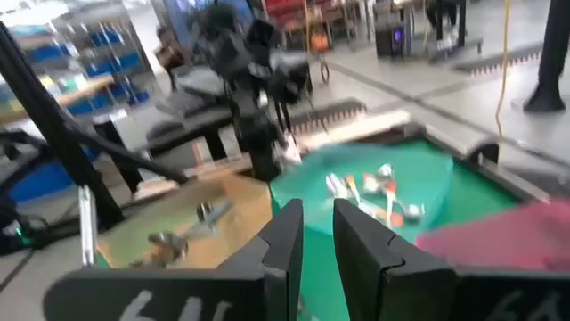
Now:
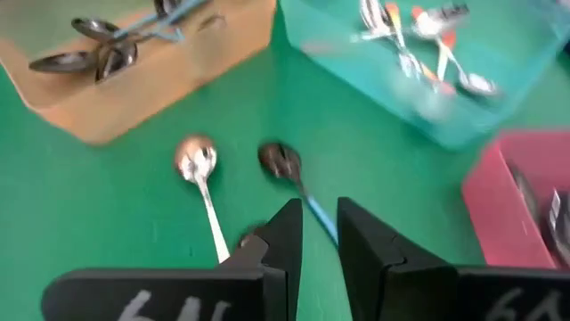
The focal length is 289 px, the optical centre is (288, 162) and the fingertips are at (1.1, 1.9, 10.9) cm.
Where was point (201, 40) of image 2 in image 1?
[228, 230]
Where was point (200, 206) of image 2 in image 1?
out of view
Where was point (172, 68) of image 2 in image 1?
[210, 251]
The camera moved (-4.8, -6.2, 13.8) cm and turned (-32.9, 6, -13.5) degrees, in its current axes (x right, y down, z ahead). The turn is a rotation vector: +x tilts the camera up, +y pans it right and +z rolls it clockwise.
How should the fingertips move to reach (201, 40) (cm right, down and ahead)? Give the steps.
Match in image 1: (228, 230)
Lens distortion: small
Without the rotation = (228, 230) rotated by (32.9, -6, 13.5) degrees = (197, 38)
Shift in x = 197 - 201 = -4 px, too small to triangulate
Depth ≈ 27.8 cm
Right of the camera = (x - centre x) · depth / focal length = (201 - 288) · 27.8 / 289 = -8.4 cm
Down from the camera = (y - centre y) · depth / focal length = (40 - 162) · 27.8 / 289 = -11.7 cm
From the fingertips = (right, down, depth) - fingertips = (-8.4, -11.7, 27.8) - (1.1, 1.9, 10.9) = (-9.5, -13.6, 16.9) cm
Between the fingers? no
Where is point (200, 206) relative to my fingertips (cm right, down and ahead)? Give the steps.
Match in image 1: out of view, so can't triangulate
Depth ≈ 25.4 cm
Right of the camera = (x - centre x) · depth / focal length = (200 - 288) · 25.4 / 289 = -7.7 cm
Down from the camera = (y - centre y) · depth / focal length = (206 - 162) · 25.4 / 289 = 3.9 cm
From the fingertips = (right, down, depth) - fingertips = (-7.7, 3.9, 25.4) - (1.1, 1.9, 10.9) = (-8.8, 2.0, 14.5) cm
Between the fingers? no
